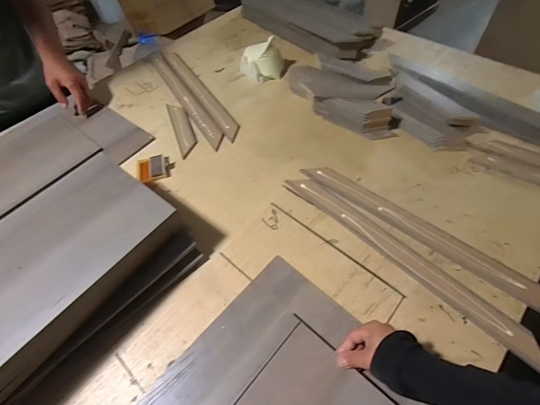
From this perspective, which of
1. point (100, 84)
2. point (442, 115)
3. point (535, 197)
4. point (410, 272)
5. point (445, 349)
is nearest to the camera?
point (445, 349)

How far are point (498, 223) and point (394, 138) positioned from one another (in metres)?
0.28

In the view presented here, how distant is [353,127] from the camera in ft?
2.42

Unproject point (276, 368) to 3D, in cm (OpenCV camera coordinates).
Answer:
(1.0, 24.6, 44.2)

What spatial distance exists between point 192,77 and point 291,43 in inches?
13.65

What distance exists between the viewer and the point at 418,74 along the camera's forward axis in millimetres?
811

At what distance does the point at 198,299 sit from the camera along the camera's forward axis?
53.5cm

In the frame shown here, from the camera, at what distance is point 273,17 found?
95.8 cm

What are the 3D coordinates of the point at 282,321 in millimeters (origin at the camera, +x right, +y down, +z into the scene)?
(20, 195, 487)

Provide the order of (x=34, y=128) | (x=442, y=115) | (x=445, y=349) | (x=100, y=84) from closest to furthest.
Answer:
1. (x=445, y=349)
2. (x=442, y=115)
3. (x=34, y=128)
4. (x=100, y=84)

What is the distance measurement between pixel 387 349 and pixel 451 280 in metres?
0.23

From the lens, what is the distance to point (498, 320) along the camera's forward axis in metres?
0.48

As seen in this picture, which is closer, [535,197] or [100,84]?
[535,197]

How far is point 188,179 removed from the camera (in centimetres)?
69.3

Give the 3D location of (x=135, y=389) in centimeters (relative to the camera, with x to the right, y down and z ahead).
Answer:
(-20.8, 28.9, 46.1)

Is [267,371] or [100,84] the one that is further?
[100,84]

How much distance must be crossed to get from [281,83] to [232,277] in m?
0.58

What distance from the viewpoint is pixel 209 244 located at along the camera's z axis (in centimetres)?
58.7

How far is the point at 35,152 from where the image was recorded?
0.78 m

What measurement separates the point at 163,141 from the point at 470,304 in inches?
29.00

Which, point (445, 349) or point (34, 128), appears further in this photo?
point (34, 128)

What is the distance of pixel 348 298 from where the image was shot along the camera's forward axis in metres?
0.52

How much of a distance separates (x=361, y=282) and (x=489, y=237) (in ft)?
0.87
